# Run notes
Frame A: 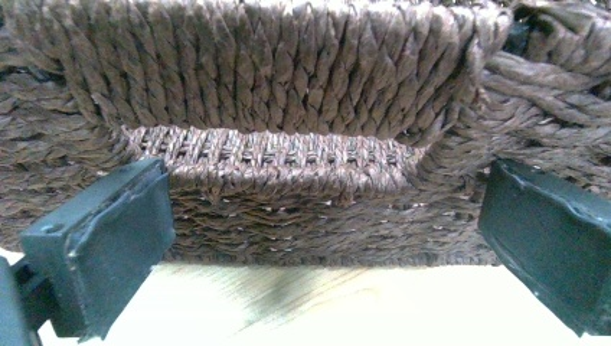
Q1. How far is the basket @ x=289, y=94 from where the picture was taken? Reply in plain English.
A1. 69 mm, roughly.

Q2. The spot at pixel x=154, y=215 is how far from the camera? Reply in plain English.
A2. Approximately 79 mm.

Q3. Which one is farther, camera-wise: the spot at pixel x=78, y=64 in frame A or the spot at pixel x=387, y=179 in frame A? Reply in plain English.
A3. The spot at pixel x=387, y=179 in frame A is the more distant one.

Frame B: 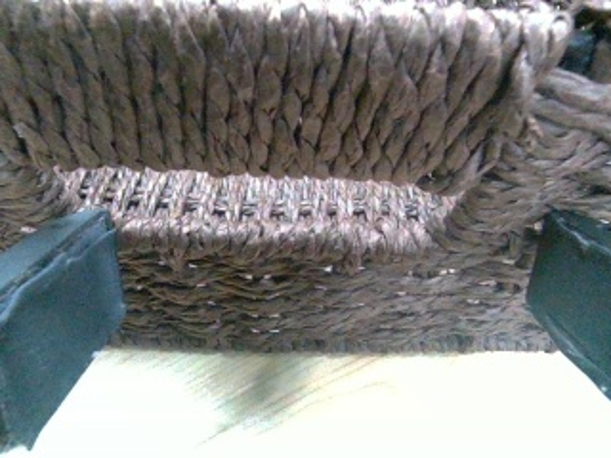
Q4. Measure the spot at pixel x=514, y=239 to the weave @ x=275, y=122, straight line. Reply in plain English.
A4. 61 mm or so.

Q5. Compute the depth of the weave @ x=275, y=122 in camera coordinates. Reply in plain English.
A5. 69 mm or so.

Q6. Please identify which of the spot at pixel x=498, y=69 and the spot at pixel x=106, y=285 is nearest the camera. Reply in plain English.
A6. The spot at pixel x=498, y=69 is nearer the lens.

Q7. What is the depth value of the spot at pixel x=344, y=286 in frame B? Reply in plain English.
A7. Looks like 125 mm.

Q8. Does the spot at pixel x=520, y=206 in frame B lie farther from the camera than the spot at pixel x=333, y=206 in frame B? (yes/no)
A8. no

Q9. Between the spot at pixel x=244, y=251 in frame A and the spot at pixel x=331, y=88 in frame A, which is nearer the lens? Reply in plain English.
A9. Going with the spot at pixel x=331, y=88 in frame A.

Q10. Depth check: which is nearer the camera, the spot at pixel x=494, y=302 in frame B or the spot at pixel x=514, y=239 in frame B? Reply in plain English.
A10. The closer one is the spot at pixel x=514, y=239 in frame B.

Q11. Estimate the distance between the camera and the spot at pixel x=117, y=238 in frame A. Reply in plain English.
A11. The spot at pixel x=117, y=238 in frame A sits about 66 mm away.

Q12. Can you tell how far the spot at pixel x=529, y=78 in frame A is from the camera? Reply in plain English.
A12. I'd say 67 mm.

